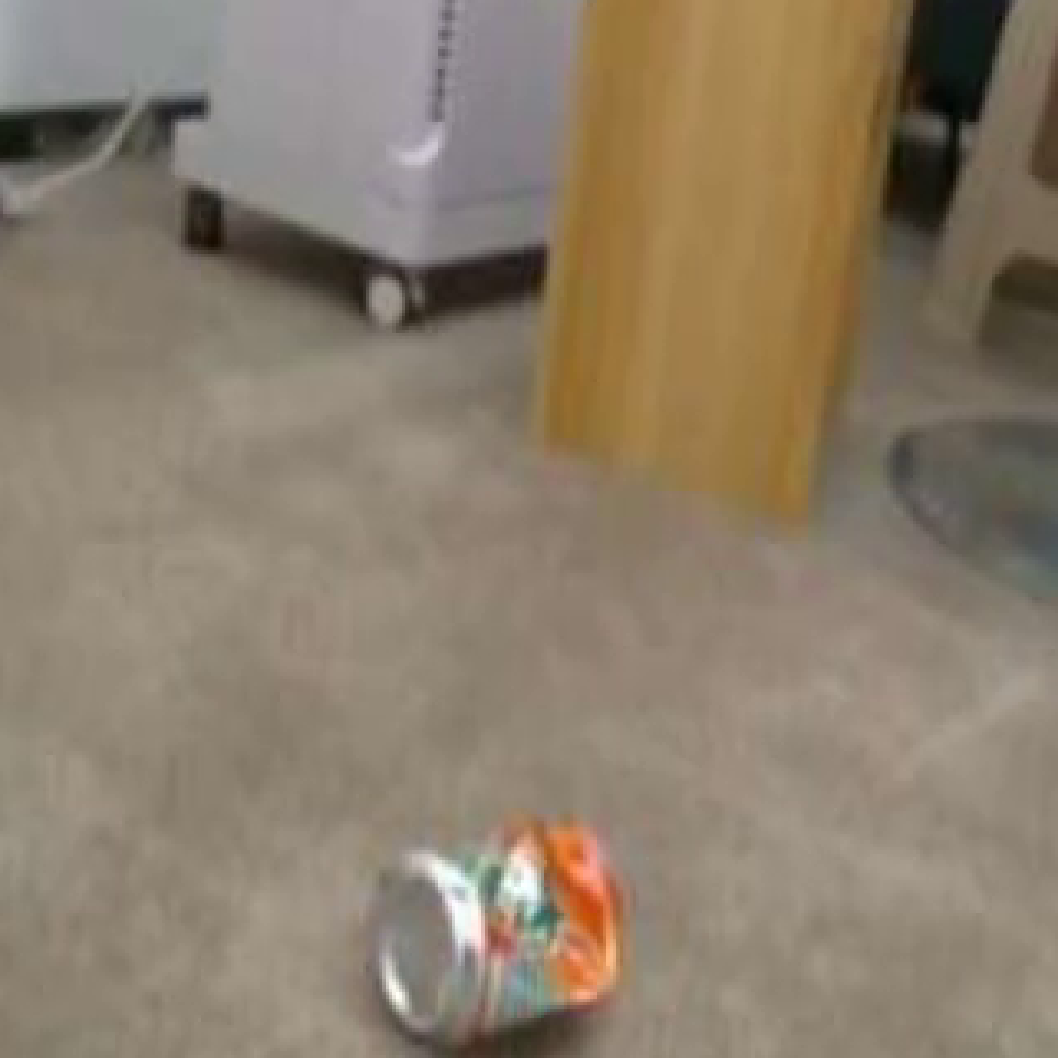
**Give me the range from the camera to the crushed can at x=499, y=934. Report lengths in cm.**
61.6 cm

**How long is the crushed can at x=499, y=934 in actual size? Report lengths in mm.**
103 mm

